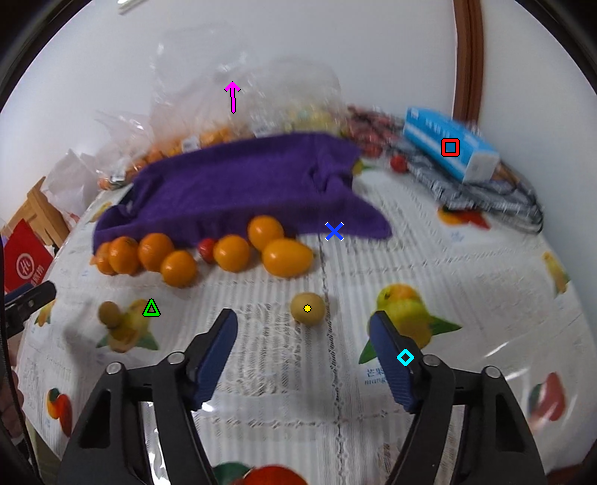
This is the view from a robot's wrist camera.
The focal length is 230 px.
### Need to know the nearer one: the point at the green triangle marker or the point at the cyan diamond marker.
The point at the cyan diamond marker, it seems.

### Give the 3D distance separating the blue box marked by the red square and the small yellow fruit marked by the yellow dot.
29.8 centimeters

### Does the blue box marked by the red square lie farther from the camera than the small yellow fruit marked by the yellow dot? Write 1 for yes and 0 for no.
1

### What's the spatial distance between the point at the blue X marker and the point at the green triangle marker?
Just about 19.7 centimeters.

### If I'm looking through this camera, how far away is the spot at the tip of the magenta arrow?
That's 29.7 centimeters.

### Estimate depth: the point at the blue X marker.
Its depth is about 22.5 centimeters.

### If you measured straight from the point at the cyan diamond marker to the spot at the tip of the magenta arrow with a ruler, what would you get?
Around 42.6 centimeters, point to point.

